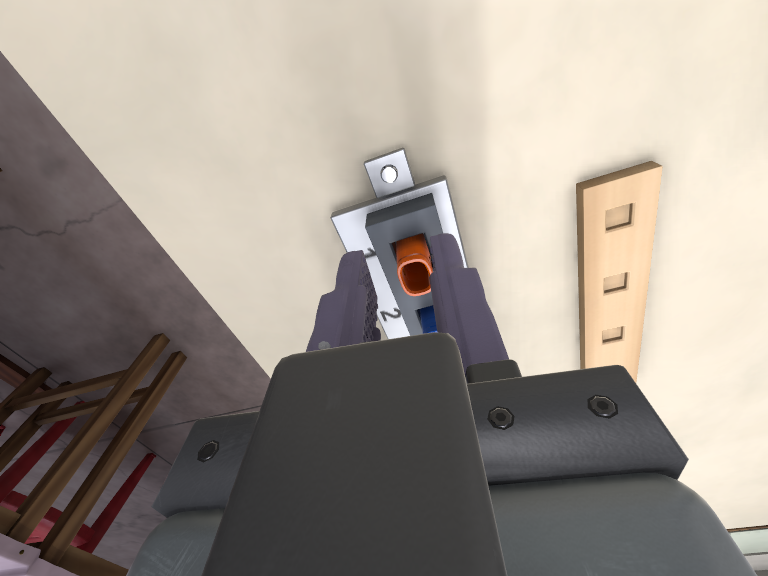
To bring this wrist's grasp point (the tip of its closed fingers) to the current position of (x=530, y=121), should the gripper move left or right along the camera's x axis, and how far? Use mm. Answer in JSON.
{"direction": "right", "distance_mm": 69}

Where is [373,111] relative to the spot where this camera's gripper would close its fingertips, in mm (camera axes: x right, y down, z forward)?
(-14, -83, 22)

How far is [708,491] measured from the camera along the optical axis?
422 mm

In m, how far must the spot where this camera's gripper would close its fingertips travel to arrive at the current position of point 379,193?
0.064

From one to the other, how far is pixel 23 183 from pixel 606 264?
4.787ft

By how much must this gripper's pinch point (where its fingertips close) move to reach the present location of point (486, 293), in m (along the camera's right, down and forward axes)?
(0.065, 0.013, 0.090)

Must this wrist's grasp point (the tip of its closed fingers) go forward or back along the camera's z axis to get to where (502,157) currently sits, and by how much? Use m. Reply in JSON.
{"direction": "forward", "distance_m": 0.035}

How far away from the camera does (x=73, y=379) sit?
1.532 m

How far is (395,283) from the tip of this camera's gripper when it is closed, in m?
0.055

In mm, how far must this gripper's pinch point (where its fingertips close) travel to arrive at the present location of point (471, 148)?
85

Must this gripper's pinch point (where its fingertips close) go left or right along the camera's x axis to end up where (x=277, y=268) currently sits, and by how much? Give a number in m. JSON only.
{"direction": "left", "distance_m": 0.082}

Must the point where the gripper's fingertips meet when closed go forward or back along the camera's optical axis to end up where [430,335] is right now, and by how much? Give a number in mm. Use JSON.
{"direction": "back", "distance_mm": 102}

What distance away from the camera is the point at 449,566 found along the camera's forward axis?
31 mm

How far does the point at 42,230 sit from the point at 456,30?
4.794 ft

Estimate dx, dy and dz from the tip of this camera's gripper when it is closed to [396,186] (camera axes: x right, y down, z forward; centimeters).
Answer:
(-0.1, -5.0, 4.1)

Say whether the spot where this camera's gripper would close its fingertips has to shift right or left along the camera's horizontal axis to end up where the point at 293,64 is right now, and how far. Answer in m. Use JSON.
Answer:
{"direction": "left", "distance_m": 0.052}

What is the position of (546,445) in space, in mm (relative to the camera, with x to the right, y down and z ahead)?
(28, 27, 59)

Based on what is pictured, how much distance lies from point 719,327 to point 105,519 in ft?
7.712

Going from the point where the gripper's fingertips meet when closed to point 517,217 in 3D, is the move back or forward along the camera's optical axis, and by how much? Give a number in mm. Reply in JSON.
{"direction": "forward", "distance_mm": 56}

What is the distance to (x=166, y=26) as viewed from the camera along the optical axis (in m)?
0.160
